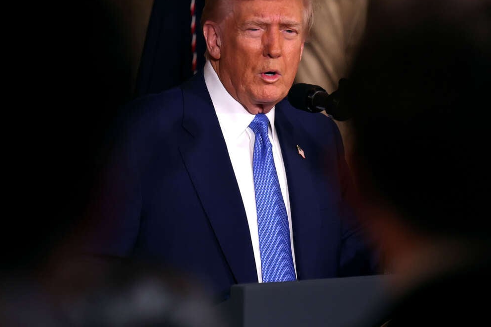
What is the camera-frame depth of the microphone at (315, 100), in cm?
996.3
